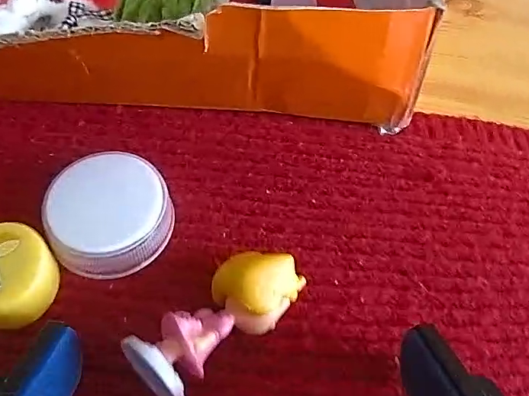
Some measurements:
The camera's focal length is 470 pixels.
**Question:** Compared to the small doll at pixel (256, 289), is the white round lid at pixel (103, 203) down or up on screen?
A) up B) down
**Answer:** A) up

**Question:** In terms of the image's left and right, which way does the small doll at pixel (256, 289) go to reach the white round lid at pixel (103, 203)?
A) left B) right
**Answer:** A) left

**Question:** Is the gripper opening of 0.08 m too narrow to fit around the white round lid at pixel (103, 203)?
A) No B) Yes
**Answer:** A) No

